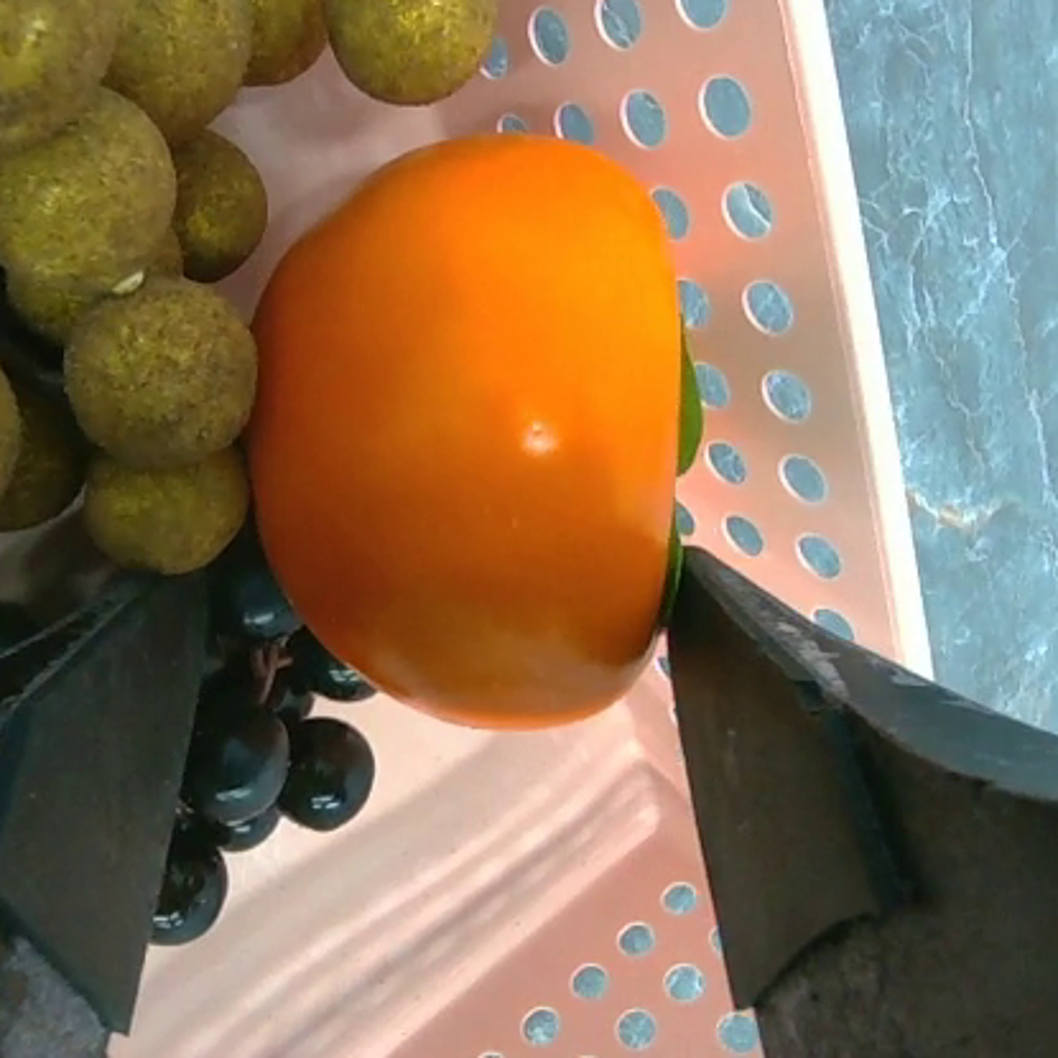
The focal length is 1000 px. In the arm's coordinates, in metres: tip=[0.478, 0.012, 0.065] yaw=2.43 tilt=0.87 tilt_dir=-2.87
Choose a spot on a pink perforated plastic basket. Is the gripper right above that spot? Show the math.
Pink perforated plastic basket: at (513, 903)
Going straight down, the gripper lands at: (430, 572)
Offset right in the image ≈ 0.052 m
Offset up in the image ≈ -0.103 m
Image right, in the arm's axes = (cos(yaw), sin(yaw)) = (cos(2.43), sin(2.43)) = (-0.757, 0.653)
Image up, in the arm's axes = (-sin(yaw), cos(yaw)) = (-0.653, -0.757)
Move = offset right × image right + offset up × image up = 0.052 × (-0.757, 0.653) + (-0.103) × (-0.653, -0.757) = (0.028, 0.112) m
Goal = tip + move = (0.478, 0.012) + (0.028, 0.112) = (0.506, 0.124) m
Distance to move = √(0.028² + 0.112²) = 0.115 m
Lined up (within 0.02 m)? 0.115 ≥ 0.02, so no
